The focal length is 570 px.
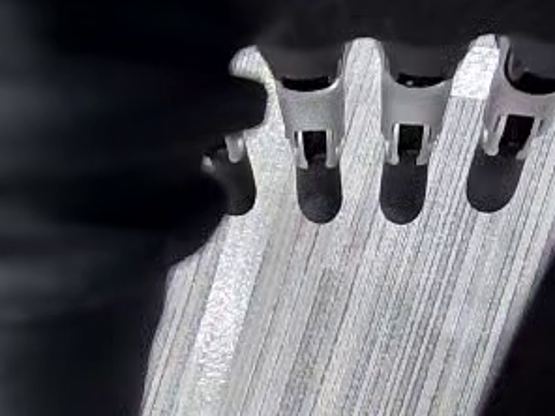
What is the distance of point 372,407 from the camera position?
1.992 feet

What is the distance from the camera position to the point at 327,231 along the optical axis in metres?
0.676

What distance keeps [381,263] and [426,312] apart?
0.249ft

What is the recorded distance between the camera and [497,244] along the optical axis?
0.607 metres

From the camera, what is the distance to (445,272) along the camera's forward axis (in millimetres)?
619

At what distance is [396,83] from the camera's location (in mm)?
143

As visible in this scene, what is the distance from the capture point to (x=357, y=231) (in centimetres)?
66.4

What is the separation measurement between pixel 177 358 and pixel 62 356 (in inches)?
26.57

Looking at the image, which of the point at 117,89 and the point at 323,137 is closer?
the point at 117,89

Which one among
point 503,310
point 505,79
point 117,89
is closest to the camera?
point 117,89

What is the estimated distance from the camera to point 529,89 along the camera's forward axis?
132 millimetres

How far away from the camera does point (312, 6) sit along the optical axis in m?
0.084

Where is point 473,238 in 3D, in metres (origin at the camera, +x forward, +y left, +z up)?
(0.618, -0.216, -0.034)

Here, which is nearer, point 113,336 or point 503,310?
point 113,336

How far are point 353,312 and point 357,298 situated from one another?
0.016 m

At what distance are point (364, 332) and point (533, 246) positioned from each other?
0.670 ft

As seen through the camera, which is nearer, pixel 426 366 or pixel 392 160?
pixel 392 160

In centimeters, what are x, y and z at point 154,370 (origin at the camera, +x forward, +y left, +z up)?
(71.2, 15.8, -20.8)

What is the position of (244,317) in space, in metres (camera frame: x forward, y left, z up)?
(0.687, 0.040, -0.134)

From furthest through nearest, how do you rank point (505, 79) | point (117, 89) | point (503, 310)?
1. point (503, 310)
2. point (505, 79)
3. point (117, 89)

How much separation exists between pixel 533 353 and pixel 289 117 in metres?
0.093

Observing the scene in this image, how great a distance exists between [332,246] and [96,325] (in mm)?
614

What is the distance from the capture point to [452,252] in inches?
24.45
